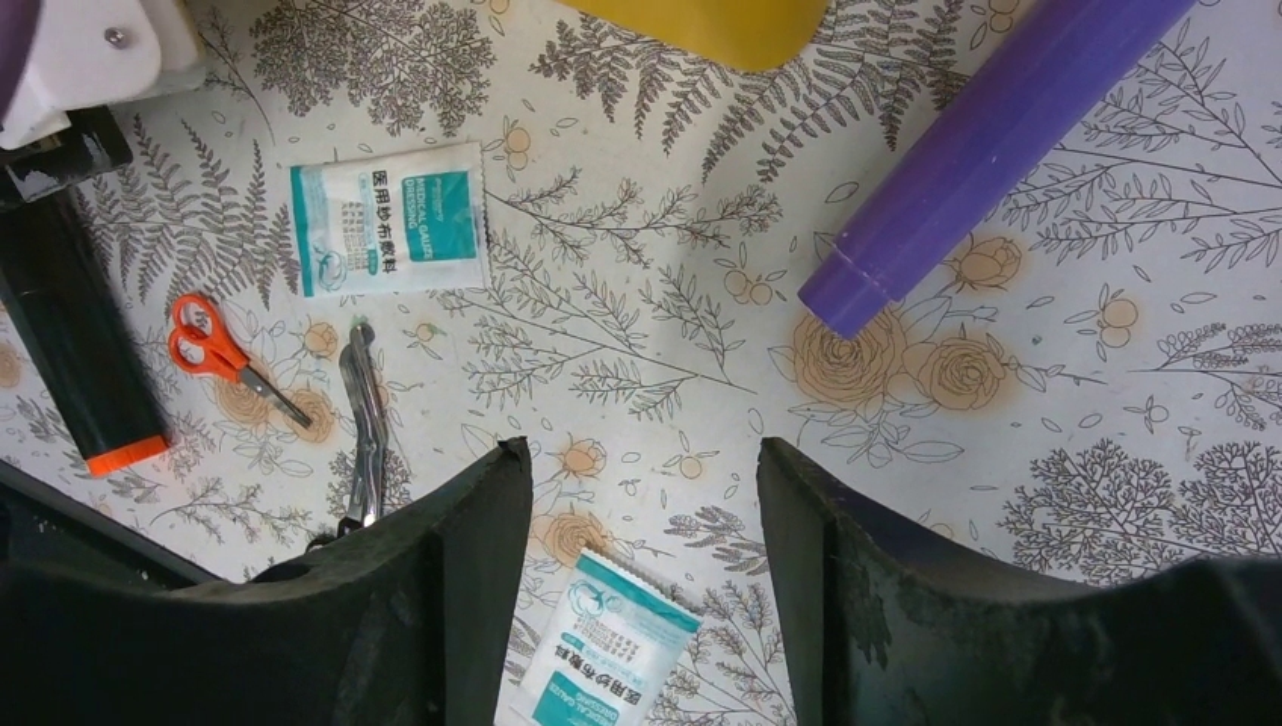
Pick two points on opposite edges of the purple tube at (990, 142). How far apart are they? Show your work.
Physical size ~ 3.1 cm
Endpoints: (951, 103), (1024, 175)
Size in the image = sqrt((1024 - 951)**2 + (175 - 103)**2) = 103 px
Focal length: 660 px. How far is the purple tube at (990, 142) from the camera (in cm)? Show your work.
Distance = focal length * physical size / size in the image = 660 * 3.1 / 103 = 19.9 cm
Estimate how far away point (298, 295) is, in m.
0.309
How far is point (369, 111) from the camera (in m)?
0.280
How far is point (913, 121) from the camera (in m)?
0.224
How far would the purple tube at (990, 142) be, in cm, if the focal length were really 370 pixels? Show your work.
Distance = focal length * physical size / size in the image = 370 * 3.1 / 103 = 11.1 cm
